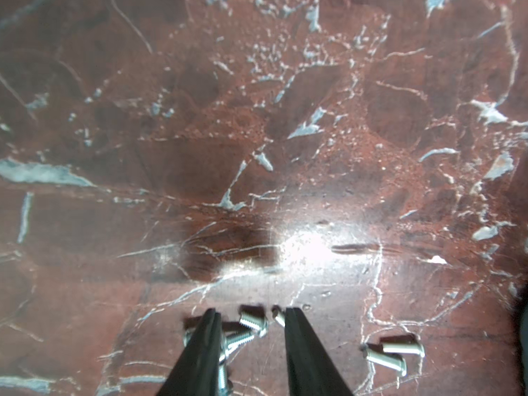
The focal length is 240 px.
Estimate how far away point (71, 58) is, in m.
0.080
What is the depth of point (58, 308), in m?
0.106
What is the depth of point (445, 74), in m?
0.094
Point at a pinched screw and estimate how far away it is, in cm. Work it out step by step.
Pixel: (251, 321)
Edge pixels: (239, 321), (267, 328)
Size in the image = √((267 - 239)² + (328 - 321)²) = 29 px
Real size ≈ 1.5 cm
Distance = focal length · real size / size in the image = 240 · 1.5 / 29 = 12.4 cm
